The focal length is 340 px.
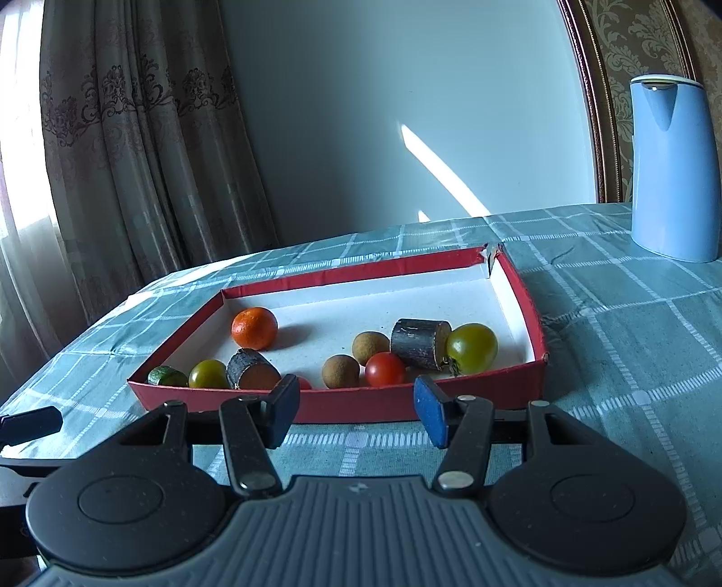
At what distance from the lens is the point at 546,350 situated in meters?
0.167

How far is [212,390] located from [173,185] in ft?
3.297

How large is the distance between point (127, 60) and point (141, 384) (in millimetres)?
1104

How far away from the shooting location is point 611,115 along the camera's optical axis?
0.605m

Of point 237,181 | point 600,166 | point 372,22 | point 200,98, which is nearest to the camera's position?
point 600,166

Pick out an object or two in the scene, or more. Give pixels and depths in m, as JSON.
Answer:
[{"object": "larger yellow-green tomato", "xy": [472, 348], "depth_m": 0.201}]

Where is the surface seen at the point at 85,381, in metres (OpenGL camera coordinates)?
(-0.349, -0.103, -0.318)

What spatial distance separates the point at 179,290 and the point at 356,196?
30.98 inches

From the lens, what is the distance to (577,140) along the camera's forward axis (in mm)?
748

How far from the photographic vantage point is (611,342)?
19.7cm

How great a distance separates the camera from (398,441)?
181mm

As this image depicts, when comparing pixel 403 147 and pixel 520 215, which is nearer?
pixel 520 215

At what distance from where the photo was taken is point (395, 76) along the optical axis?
3.003 ft

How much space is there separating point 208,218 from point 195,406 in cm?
105.4

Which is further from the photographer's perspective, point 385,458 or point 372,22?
point 372,22

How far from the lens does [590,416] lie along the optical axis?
0.496 feet

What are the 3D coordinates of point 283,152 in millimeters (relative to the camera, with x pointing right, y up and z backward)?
(-292, 580, -1210)

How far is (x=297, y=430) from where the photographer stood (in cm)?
20.5
